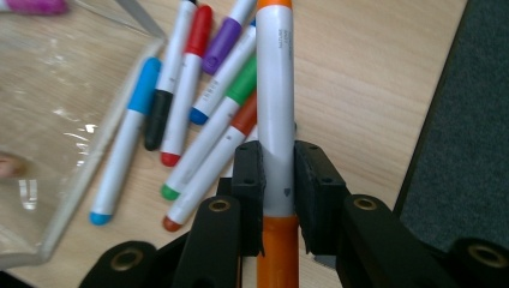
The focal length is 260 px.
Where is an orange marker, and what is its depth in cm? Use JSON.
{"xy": [277, 264], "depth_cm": 9.8}
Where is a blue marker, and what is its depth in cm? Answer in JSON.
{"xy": [141, 103], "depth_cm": 20.1}
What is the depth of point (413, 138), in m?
0.202
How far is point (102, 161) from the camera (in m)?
0.207
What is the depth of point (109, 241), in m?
0.199
